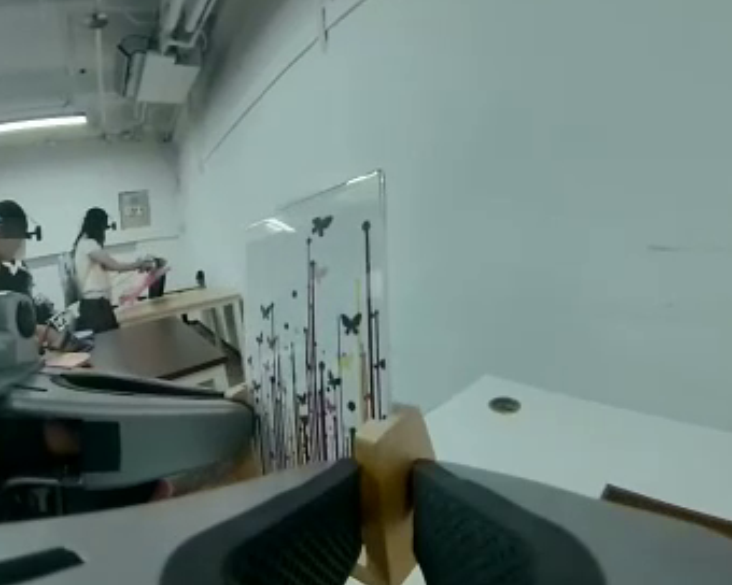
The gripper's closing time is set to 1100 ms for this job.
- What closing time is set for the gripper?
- The gripper's closing time is set to 1100 ms.
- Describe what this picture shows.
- A gripper holds a light brown piece near a white table in a pale-walled room, with a butterfly-patterned panel beside it and two people working at tables in the background.
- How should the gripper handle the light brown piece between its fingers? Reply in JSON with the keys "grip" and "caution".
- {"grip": "Hold it firmly and evenly between both fingers", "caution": "Move slowly so it does not slip or knock into anything nearby"}
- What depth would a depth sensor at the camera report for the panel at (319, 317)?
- 12.0 cm.
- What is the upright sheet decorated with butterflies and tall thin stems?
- It is a clear or pale divider panel with a printed butterfly and plant design.
